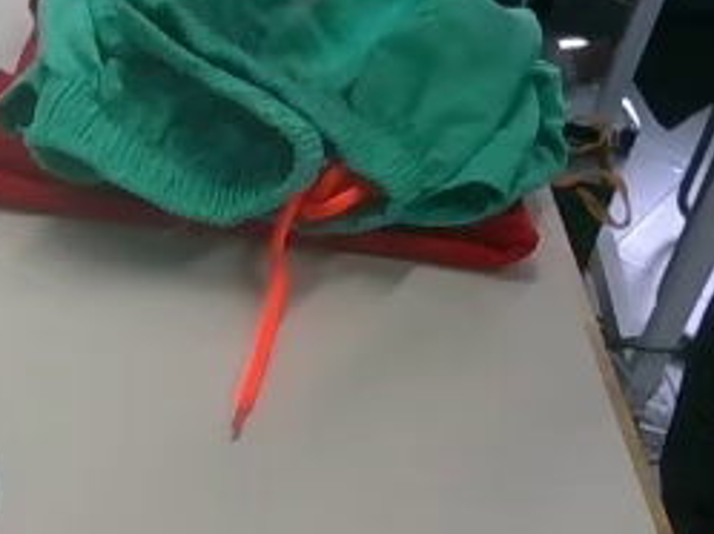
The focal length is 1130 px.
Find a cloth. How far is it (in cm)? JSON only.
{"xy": [193, 90], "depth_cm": 38.3}
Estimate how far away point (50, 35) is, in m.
0.371
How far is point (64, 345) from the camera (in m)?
0.330
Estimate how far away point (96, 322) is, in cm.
34.0
